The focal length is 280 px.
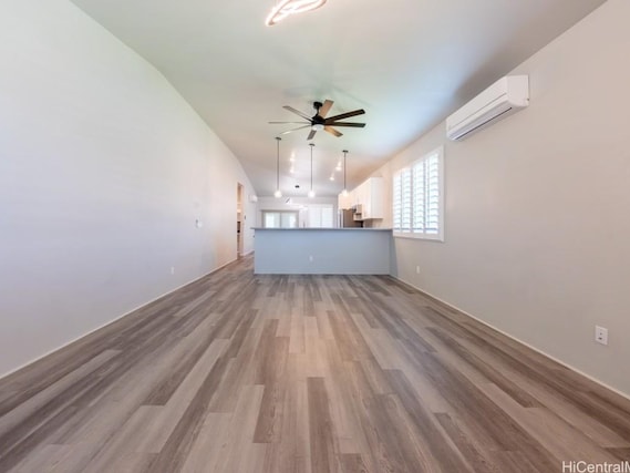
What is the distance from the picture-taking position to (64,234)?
7.55ft

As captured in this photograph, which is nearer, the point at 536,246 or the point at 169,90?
the point at 536,246

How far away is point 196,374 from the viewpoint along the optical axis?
1952 millimetres

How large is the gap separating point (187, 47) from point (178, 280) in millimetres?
3338

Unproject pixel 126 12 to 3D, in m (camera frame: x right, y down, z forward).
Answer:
(-1.70, -2.01, 2.42)

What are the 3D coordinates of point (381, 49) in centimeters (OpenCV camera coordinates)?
(63, -180, 274)

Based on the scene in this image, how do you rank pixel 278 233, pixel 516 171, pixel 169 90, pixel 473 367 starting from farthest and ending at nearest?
pixel 278 233 > pixel 169 90 > pixel 516 171 > pixel 473 367

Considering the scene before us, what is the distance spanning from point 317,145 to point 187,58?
3325mm

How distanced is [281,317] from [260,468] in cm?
211

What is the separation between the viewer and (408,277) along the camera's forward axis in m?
5.48

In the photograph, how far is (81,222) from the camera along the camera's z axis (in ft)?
8.14

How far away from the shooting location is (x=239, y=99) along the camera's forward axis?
4.02 m

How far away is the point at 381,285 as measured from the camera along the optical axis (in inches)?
209

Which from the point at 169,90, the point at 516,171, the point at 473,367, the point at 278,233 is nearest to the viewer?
the point at 473,367

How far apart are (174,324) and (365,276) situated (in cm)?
423

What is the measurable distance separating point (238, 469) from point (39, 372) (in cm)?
179

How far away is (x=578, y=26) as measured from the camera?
7.25 ft

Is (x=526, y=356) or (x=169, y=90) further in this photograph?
(x=169, y=90)

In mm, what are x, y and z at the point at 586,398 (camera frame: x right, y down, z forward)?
(1683, 1008, 1859)

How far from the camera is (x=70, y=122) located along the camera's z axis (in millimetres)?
2348

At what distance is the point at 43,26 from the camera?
2.10m

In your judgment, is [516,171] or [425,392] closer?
[425,392]

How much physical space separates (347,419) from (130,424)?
115 cm
